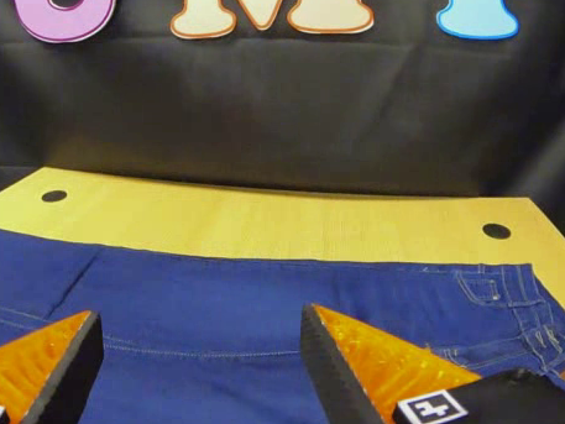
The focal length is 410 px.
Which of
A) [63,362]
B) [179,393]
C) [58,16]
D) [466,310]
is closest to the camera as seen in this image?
[63,362]

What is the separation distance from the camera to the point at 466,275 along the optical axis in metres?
0.51

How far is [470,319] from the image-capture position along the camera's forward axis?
428 mm

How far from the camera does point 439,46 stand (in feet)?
2.07

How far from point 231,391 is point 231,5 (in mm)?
659

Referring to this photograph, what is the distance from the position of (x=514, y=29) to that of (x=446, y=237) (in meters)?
0.46

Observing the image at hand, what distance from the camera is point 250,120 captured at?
2.329ft

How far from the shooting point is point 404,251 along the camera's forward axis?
58.0 cm

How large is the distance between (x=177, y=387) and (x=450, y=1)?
0.77 metres

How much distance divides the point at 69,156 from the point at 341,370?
0.81 metres

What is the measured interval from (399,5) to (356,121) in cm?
26.0

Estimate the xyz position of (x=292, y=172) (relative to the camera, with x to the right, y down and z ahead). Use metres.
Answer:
(0.020, -0.086, 0.762)

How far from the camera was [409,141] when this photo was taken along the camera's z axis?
0.72m

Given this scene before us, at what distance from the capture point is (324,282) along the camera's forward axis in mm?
507

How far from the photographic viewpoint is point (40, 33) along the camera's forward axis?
588 mm

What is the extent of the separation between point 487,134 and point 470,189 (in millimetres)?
133

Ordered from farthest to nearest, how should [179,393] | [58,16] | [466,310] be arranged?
1. [58,16]
2. [466,310]
3. [179,393]

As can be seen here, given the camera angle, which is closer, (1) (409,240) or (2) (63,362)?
(2) (63,362)

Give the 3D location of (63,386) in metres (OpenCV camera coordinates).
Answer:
(-0.061, 0.065, 0.097)

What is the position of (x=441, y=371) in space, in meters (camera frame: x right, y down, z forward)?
(0.052, 0.059, 0.109)

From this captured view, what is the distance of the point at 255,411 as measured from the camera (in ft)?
1.05

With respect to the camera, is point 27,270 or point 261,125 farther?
point 261,125
